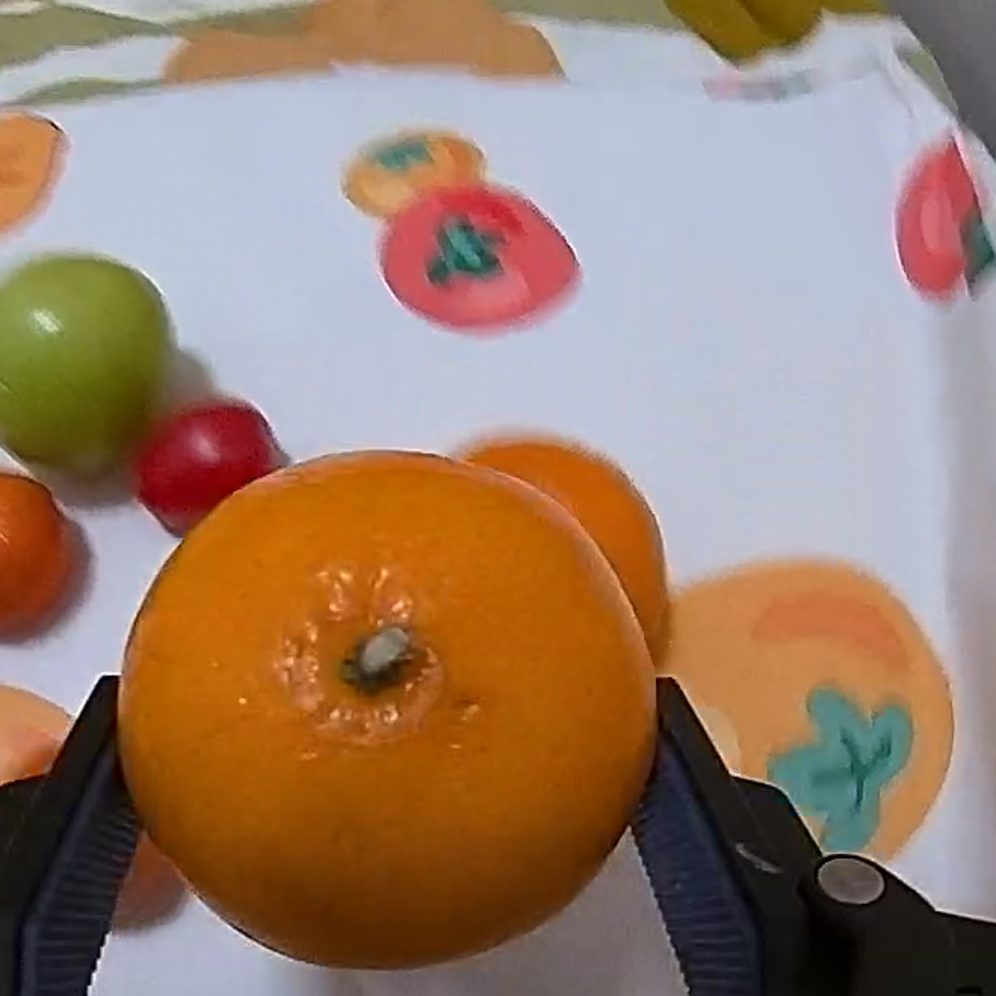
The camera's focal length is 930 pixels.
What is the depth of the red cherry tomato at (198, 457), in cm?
22.6
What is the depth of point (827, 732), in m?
0.19
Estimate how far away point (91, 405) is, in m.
0.21
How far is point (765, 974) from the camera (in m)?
0.06
